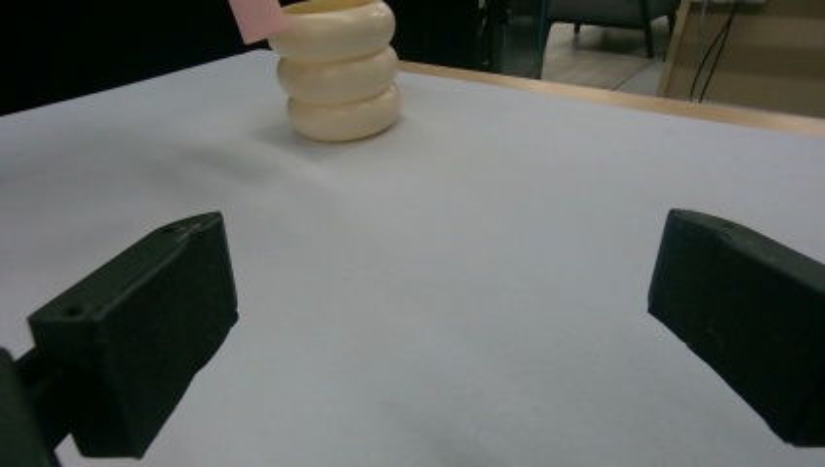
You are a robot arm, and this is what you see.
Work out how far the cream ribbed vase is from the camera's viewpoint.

0.322 metres

